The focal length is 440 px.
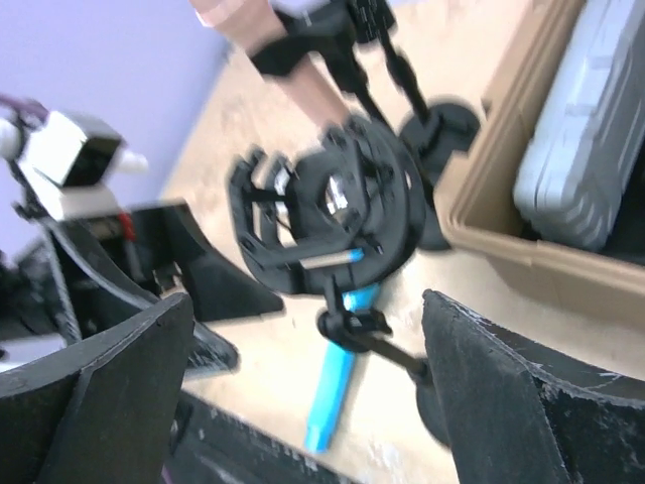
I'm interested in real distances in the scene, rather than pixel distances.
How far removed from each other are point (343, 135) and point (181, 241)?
0.166m

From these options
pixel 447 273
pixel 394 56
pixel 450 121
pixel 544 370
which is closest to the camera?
pixel 544 370

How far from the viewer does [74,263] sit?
22.6cm

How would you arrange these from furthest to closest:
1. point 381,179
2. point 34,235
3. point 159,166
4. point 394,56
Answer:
1. point 159,166
2. point 34,235
3. point 394,56
4. point 381,179

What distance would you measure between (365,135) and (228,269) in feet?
0.515

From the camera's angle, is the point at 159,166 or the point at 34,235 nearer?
the point at 34,235

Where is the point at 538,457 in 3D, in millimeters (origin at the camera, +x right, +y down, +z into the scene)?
(40, 40, 80)

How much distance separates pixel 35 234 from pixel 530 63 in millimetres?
812

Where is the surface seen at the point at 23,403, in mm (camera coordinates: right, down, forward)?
(-46, 25, 64)

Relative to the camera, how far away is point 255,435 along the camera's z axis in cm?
53.6

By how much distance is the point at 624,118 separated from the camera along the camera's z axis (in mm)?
365

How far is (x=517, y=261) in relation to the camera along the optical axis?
296mm

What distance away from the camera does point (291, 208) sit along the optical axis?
0.884 feet

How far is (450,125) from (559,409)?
1.745 feet

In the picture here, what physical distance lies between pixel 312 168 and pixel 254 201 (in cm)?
4.2

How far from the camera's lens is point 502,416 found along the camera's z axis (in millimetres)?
93

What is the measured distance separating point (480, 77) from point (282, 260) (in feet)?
1.589

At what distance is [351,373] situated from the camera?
50.9 cm

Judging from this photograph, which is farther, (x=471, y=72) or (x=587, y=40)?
(x=471, y=72)

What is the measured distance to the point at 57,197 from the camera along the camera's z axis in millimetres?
251

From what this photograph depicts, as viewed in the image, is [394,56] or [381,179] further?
[394,56]

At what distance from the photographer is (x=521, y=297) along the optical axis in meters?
0.447

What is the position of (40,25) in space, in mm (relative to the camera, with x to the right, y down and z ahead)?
(-488, -374, 739)
